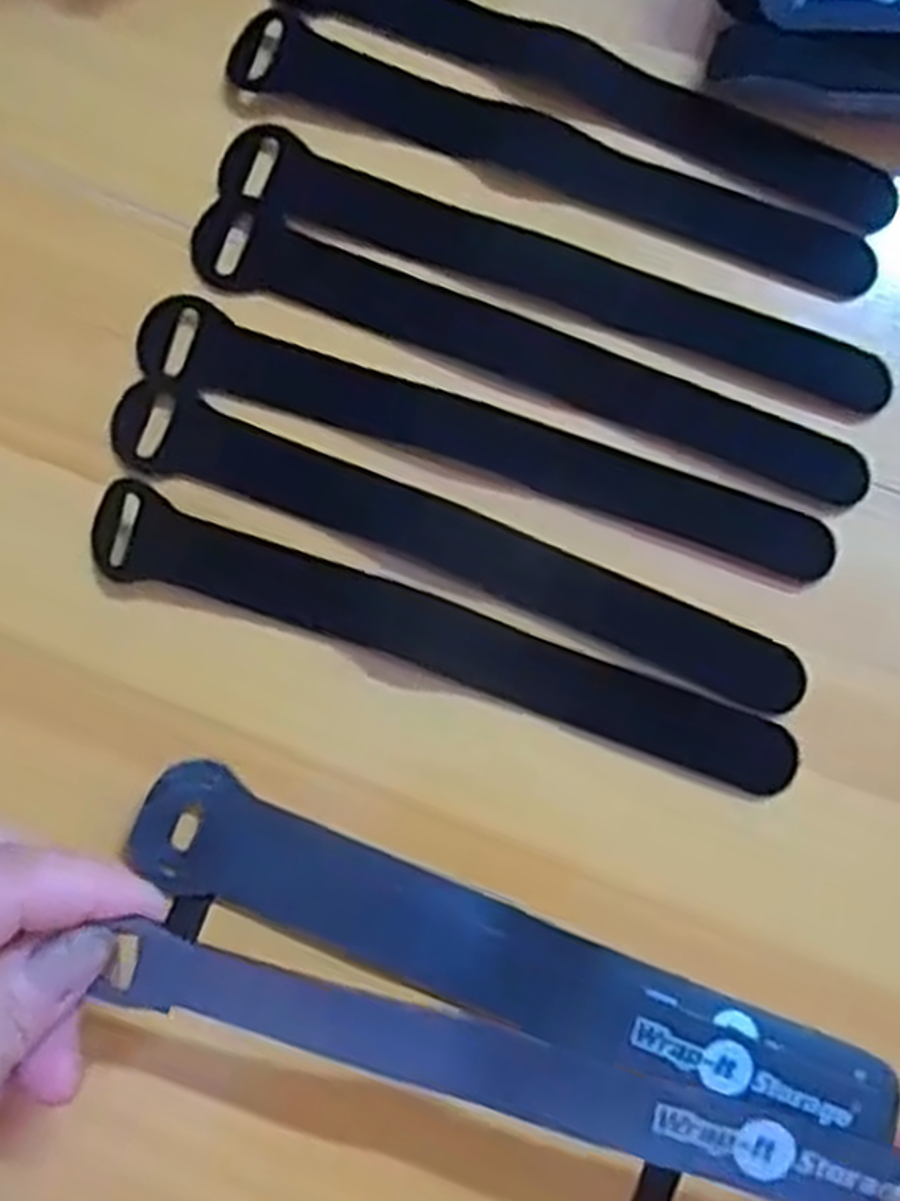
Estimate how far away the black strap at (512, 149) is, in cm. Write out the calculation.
Edges: (236, 44), (876, 266)
True size: about 19.9 cm
Apparent size = sqrt((876 - 236)^2 + (266 - 44)^2) = 677 px
Focal length: about 1150 px
Depth = focal length * true size / apparent size = 1150 * 19.9 / 677 = 33.8 cm
